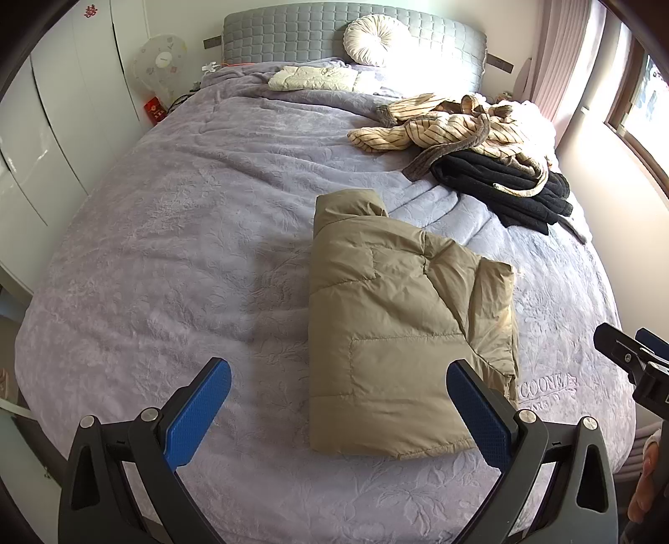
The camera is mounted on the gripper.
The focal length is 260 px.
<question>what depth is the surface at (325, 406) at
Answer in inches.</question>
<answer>about 10.1 inches</answer>
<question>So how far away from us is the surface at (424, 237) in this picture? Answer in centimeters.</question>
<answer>about 35.1 centimeters</answer>
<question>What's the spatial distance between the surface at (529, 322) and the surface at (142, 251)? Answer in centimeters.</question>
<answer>about 85.1 centimeters</answer>
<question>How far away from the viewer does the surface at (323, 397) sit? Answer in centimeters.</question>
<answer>about 26.3 centimeters</answer>
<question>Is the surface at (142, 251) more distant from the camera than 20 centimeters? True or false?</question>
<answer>true</answer>
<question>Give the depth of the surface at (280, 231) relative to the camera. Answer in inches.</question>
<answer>about 20.0 inches</answer>
